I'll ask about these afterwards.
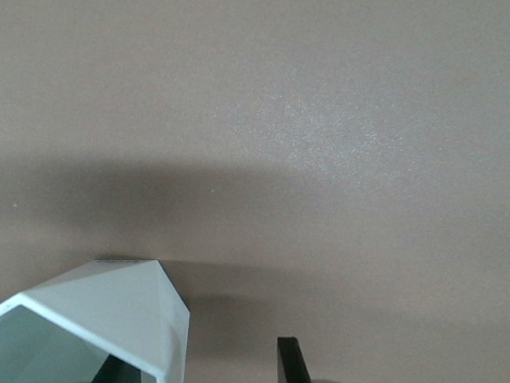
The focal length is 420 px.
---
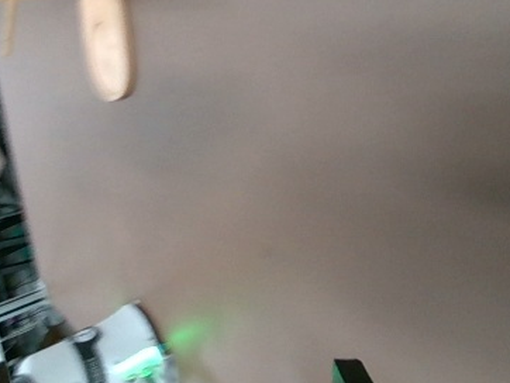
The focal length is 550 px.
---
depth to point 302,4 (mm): 537
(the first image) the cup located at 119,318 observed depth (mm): 134
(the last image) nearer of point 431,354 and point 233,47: point 431,354
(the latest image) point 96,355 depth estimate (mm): 1067
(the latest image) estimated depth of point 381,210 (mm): 533
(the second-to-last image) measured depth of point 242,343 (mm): 207
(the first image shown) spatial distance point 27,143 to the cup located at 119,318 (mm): 110
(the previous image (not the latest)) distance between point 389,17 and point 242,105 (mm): 77
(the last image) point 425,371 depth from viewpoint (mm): 543
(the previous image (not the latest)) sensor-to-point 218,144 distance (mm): 199
